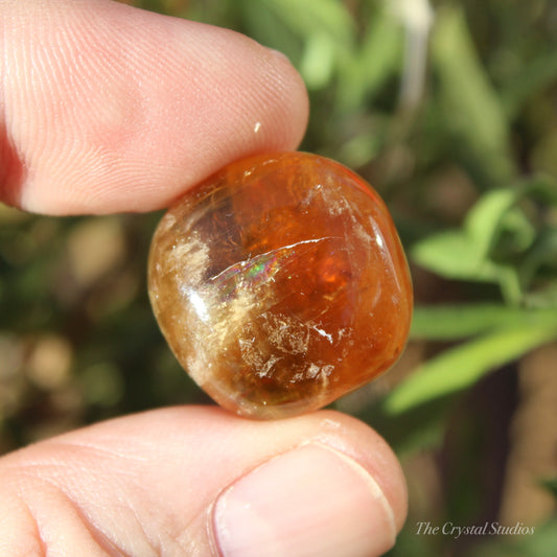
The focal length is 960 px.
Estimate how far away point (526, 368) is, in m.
0.185
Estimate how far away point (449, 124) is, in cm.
15.7
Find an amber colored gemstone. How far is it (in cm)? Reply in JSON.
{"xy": [280, 284], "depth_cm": 10.5}
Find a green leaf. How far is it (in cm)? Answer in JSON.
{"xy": [469, 98], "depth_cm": 15.6}
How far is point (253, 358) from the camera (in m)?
0.106
